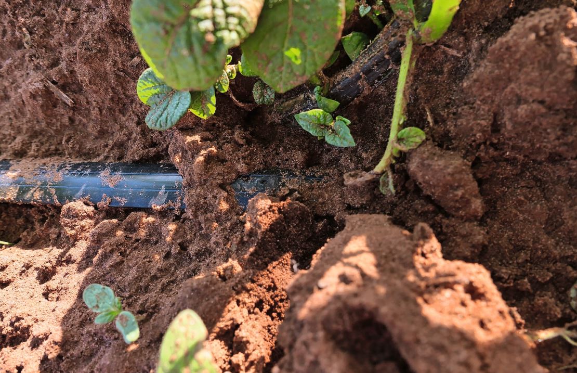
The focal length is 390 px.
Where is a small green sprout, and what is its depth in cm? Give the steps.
Pixel: (110, 310)
Edges: (87, 287), (138, 337)
Span in the image = √((138 - 87)² + (337 - 287)²) = 71 px
Real span ≈ 3.0 cm
Distance from the camera = focal length · real span / span in the image = 390 · 3.0 / 71 = 16.5 cm
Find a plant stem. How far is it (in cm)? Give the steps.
Pixel: (398, 105)
Edges: (384, 171), (412, 29)
Span in the image = √((412 - 384)² + (171 - 29)²) = 145 px
Real span ≈ 6.2 cm
Distance from the camera = focal length · real span / span in the image = 390 · 6.2 / 145 = 16.7 cm
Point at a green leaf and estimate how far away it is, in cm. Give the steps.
Pixel: (167, 110)
Edges: (147, 125), (189, 92)
Span in the image = √((189 - 147)² + (125 - 92)²) = 53 px
Real span ≈ 2.8 cm
Distance from the camera = focal length · real span / span in the image = 390 · 2.8 / 53 = 20.6 cm
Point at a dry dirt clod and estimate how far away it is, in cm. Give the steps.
Pixel: (446, 180)
Edges: (414, 150), (482, 215)
Span in the image = √((482 - 414)² + (215 - 150)²) = 94 px
Real span ≈ 3.8 cm
Distance from the camera = focal length · real span / span in the image = 390 · 3.8 / 94 = 15.8 cm
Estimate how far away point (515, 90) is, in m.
0.147
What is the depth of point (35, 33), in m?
0.273
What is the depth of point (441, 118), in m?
0.167
